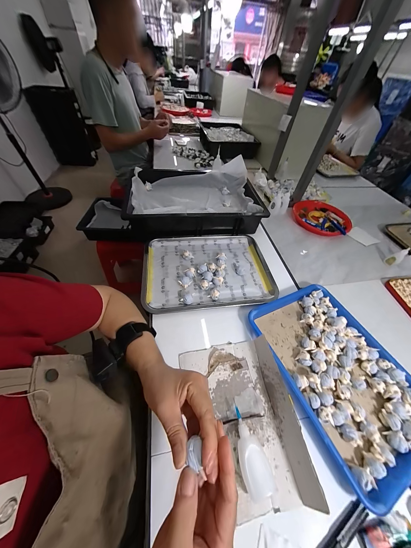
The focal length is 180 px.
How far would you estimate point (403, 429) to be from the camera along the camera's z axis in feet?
0.988

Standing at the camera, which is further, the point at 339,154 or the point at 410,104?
the point at 410,104

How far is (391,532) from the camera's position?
0.244 m

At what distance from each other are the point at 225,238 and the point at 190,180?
1.200ft

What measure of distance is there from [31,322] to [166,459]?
282 mm

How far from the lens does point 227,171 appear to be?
29.37 inches

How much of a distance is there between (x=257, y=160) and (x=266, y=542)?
158.6 cm

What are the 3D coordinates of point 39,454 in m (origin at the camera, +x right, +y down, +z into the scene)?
(-0.158, 0.171, 0.168)

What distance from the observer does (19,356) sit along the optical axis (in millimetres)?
177

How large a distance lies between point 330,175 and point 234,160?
2.327 ft

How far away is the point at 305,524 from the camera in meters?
0.244

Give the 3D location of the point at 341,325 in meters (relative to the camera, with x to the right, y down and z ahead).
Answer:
(0.304, 0.115, 0.394)

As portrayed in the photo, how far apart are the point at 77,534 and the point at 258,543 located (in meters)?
0.231

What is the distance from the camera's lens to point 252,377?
13.81 inches

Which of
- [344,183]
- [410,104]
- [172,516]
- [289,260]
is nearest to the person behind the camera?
[172,516]

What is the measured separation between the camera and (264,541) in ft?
0.779

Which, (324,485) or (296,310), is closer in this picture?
(324,485)

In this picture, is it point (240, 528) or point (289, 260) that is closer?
point (240, 528)

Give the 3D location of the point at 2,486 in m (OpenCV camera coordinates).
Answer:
(-0.166, 0.173, 0.145)

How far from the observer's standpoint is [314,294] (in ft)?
1.517

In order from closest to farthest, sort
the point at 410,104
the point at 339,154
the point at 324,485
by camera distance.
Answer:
the point at 324,485 → the point at 339,154 → the point at 410,104

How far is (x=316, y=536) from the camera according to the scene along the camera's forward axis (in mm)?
238

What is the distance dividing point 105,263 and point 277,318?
3.396 ft
